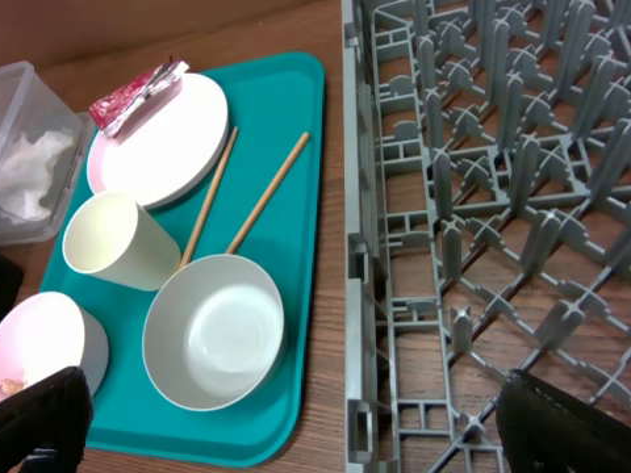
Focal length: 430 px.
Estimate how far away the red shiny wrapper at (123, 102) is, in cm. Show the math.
Actual size ≈ 11.7 cm
Edges: (97, 126), (168, 62)
Apparent size = √((168 - 97)² + (126 - 62)²) = 96 px
Distance from the camera = focal length · actual size / apparent size = 430 · 11.7 / 96 = 52.4 cm
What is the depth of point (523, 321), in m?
0.283
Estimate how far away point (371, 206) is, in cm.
30.4
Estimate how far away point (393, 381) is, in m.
0.293
